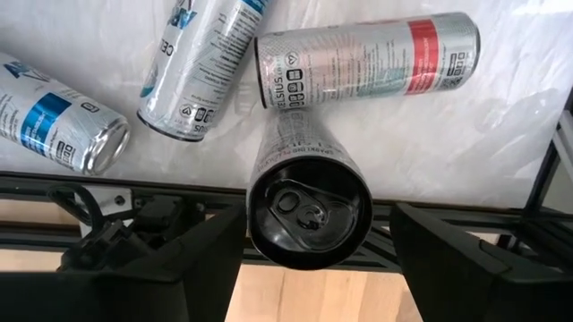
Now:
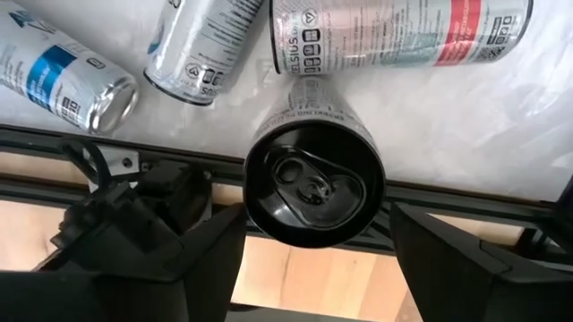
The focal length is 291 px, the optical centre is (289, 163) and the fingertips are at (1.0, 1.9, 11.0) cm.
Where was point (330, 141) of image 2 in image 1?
[322, 173]
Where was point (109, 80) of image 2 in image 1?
[103, 123]
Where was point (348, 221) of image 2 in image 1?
[343, 242]
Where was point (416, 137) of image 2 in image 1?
[394, 157]
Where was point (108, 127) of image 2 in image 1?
[101, 167]
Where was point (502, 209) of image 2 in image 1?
[477, 219]
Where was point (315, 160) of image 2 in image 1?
[310, 190]
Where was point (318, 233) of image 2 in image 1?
[315, 256]
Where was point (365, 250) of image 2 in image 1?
[357, 269]
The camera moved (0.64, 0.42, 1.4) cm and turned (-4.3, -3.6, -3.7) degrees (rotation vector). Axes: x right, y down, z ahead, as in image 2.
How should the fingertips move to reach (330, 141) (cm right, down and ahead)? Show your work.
Same point in image 1: (322, 173)
Lens distortion: small
Corrected for the turn = (322, 173) rotated by (4.3, 3.6, 3.7) degrees = (341, 154)
Parallax in y = 154 - 141 = 13 px
Pixels from centre = 154 - 163 = -9 px
Depth = (focal length * move down - pixels from centre * move ahead) / parallax = (291 * 0.42 - (-9) * 1.4) / 13 = (122.22 - (-12.6)) / 13 = 134.82 / 13 = 10.4 cm
Right of the camera = (x - centre x) * depth / focal length = (330 - 289) * 10.4 / 291 = 1.5 cm
Down from the camera = (y - centre y) * depth / focal length = (141 - 163) * 10.4 / 291 = -0.8 cm
Offset = (right, down, depth) - fingertips = (1.5, -0.8, 10.4) - (1.0, 1.9, 11.0) = (0.5, -2.7, -0.6) cm
Between the fingers? no
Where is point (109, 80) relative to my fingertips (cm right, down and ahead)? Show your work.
Same point in image 1: (103, 123)
Lens distortion: small
Corrected for the turn = (103, 123) rotated by (4.3, 3.6, 3.7) degrees = (129, 91)
Parallax in x = 129 - 109 = 20 px
Pixels from centre = 129 - 289 = -160 px
Depth = (focal length * move right - pixels from centre * move ahead) / parallax = (291 * 0.64 - (-160) * 1.4) / 20 = (186.24 - (-224)) / 20 = 410.24 / 20 = 20.5 cm
Right of the camera = (x - centre x) * depth / focal length = (109 - 289) * 20.5 / 291 = -12.7 cm
Down from the camera = (y - centre y) * depth / focal length = (80 - 163) * 20.5 / 291 = -5.8 cm
Offset = (right, down, depth) - fingertips = (-12.7, -5.8, 20.5) - (1.0, 1.9, 11.0) = (-13.7, -7.7, 9.5) cm
Between the fingers? no
